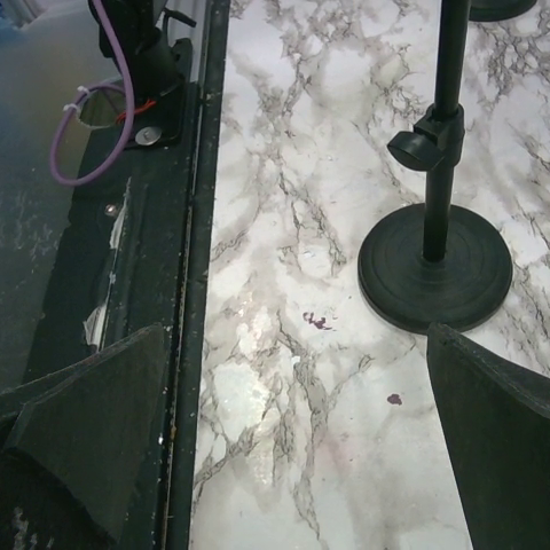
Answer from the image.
> side-to-side offset of the round-based mic holder near [435, 264] from fingertips
Reply in plain English.
In the left-right direction, the round-based mic holder near [435, 264] is displaced from the claw by 10.0 centimetres right.
> What is the remaining forward travel for the fingers to reach the round-based mic holder near [435, 264]? Reply in plain English.
The round-based mic holder near [435, 264] lies ahead of the gripper tips, along the gripper axis, by 14.2 centimetres.
